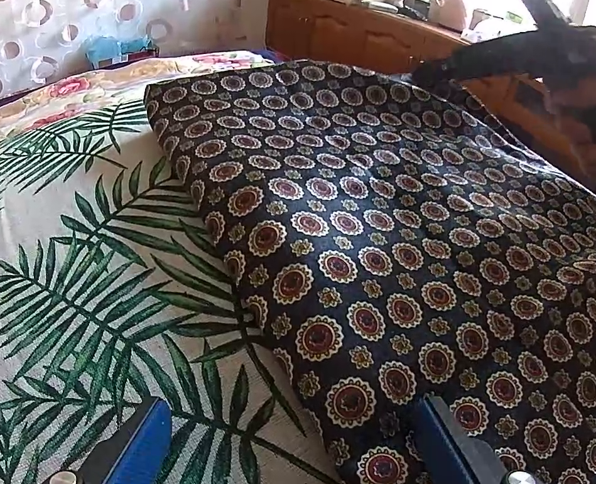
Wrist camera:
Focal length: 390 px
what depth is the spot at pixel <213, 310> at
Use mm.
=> 147 mm
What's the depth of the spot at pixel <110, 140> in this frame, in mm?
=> 239 mm
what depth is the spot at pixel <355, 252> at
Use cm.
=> 14.9 cm
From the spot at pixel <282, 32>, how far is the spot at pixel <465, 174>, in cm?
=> 204.0 cm
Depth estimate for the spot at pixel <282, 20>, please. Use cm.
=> 188.9 cm
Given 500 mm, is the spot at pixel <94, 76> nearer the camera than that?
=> no
